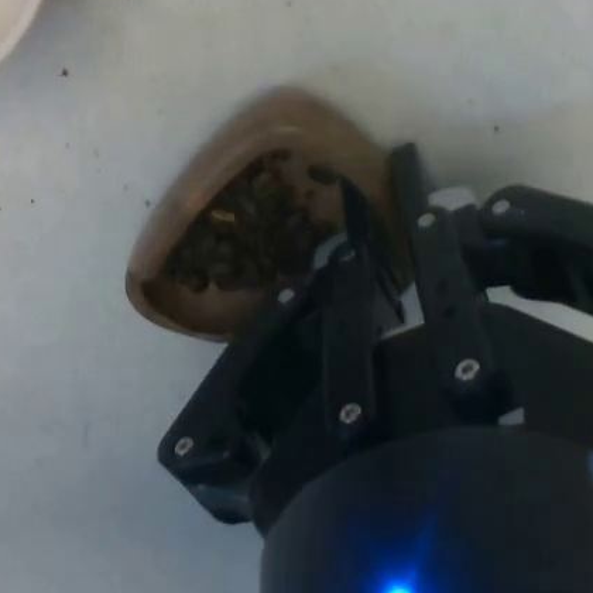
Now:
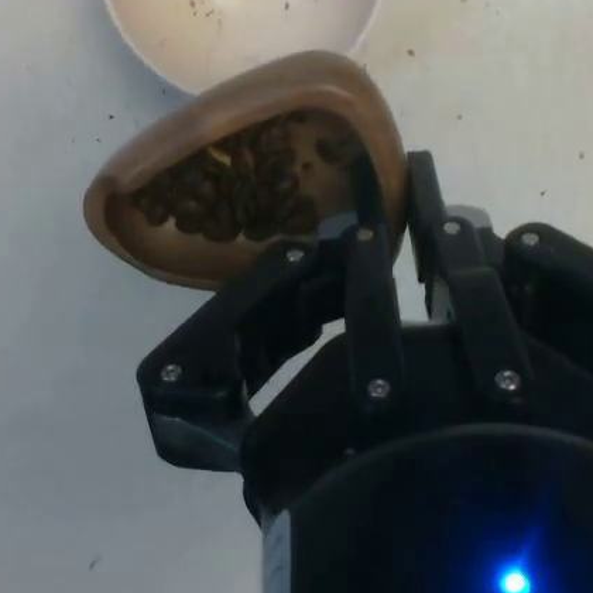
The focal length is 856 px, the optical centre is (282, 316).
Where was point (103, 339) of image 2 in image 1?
[7, 422]
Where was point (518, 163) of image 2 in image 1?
[536, 30]
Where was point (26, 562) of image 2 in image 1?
out of view
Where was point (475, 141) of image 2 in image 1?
[439, 14]
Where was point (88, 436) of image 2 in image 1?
[53, 528]
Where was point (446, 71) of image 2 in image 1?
out of view
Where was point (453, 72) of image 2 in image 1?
out of view
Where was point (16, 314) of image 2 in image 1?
out of view
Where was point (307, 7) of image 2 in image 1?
out of view
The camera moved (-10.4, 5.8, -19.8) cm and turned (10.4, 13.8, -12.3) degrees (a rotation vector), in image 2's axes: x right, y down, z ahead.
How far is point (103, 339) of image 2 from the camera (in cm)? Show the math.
In image 1: (7, 422)
Lens distortion: small
Without the rotation = (7, 422) rotated by (-10.4, -13.8, 12.3) degrees = (-298, 511)
Disparity in x = -298 − 103 = -401 px
Pixels from centre = -298 − 282 = -580 px
Depth = (focal length × move right − pixels from centre × move ahead) / disparity = (856 × (-10.4) − (-580) × (-19.8)) / (-401) = (-8902.4 − 11484) / (-401) = -20386.4 / (-401) = 50.8 cm
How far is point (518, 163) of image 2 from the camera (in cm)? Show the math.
In image 1: (536, 30)
Lens distortion: small
Without the rotation = (536, 30) rotated by (-10.4, -13.8, 12.3) degrees = (353, 237)
Disparity in x = 353 − 518 = -165 px
Pixels from centre = 353 − 282 = 71 px
Depth = (focal length × move right − pixels from centre × move ahead) / disparity = (856 × (-10.4) − 71 × (-19.8)) / (-165) = (-8902.4 − (-1405.8)) / (-165) = -7496.6 / (-165) = 45.4 cm
